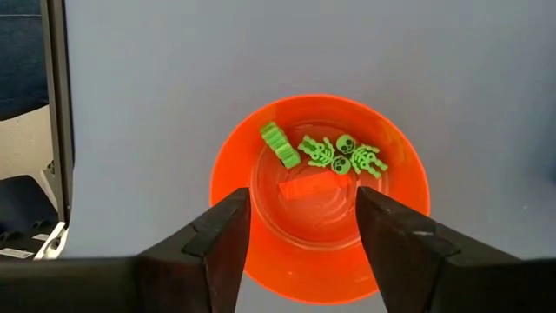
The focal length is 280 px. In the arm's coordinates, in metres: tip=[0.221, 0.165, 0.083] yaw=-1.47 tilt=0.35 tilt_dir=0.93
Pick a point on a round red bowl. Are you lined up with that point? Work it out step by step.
Round red bowl: at (408, 188)
Spot straight below the gripper: (324, 169)
Offset right in the image ≈ 0.048 m
Offset up in the image ≈ -0.005 m
Image right, in the arm's axes = (cos(yaw), sin(yaw)) = (cos(-1.47), sin(-1.47)) = (0.101, -0.995)
Image up, in the arm's axes = (-sin(yaw), cos(yaw)) = (0.995, 0.101)
Move = offset right × image right + offset up × image up = 0.048 × (0.101, -0.995) + (-0.005) × (0.995, 0.101) = (0.000, -0.048) m
Goal = tip + move = (0.221, 0.165) + (0.000, -0.048) = (0.221, 0.117) m
Length of the move = √(0.000² + (-0.048)²) = 0.048 m
Lined up (within 0.02 m)? 0.048 ≥ 0.02, so no
